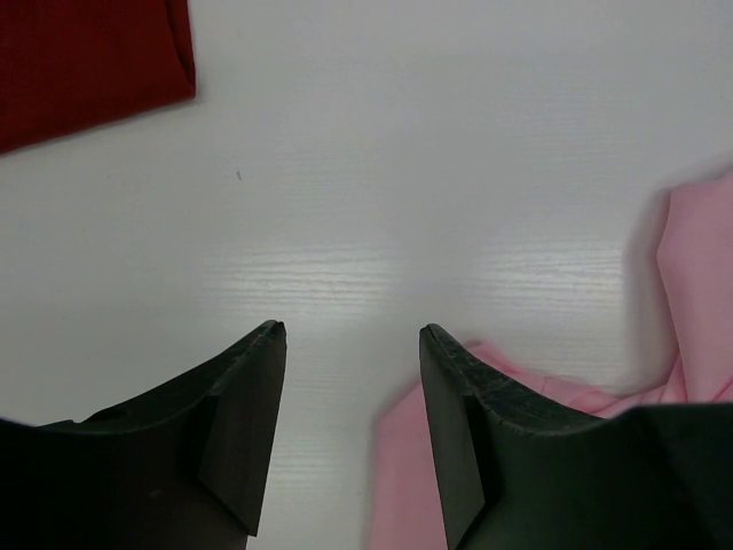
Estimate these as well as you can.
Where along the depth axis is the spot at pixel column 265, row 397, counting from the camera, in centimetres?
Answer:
That's 11.9 centimetres.
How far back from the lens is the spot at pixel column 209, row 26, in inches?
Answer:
Around 12.3 inches.
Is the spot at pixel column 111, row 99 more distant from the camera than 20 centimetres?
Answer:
yes
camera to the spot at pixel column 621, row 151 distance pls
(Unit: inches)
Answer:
Close to 11.5 inches.
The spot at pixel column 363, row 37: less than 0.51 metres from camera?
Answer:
yes
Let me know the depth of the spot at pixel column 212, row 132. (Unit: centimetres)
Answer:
Approximately 30.9 centimetres.
